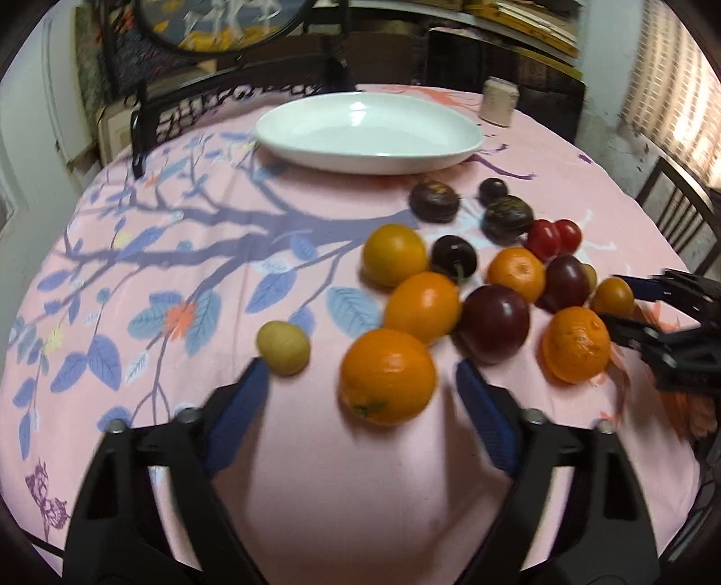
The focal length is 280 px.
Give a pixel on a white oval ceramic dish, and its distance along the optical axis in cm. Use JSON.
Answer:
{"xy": [367, 130], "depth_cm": 30.3}

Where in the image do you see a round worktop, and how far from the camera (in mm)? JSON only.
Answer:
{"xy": [315, 495], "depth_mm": 92}

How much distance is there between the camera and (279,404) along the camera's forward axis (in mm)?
117

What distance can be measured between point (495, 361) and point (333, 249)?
0.120m

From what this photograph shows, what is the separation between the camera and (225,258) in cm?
17.2

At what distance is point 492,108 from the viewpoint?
381mm

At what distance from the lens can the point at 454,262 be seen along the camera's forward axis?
0.505 feet

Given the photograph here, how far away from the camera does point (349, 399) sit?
3.88 inches

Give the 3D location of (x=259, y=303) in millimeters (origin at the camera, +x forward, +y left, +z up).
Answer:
(150, 57, -11)

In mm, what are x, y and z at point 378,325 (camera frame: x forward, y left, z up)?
(147, -9, -21)

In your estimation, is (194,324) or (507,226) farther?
(507,226)

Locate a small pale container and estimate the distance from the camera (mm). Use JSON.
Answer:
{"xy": [498, 101], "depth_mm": 365}

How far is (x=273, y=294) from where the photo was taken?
0.155 m

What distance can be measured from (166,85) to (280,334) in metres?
1.282

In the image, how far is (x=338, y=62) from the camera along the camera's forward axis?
368mm

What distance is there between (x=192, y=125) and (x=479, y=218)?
43.4cm

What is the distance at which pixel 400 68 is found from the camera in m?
0.898

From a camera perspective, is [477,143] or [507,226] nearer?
[507,226]

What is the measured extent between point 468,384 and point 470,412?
1.2 cm

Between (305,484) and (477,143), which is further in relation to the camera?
(477,143)
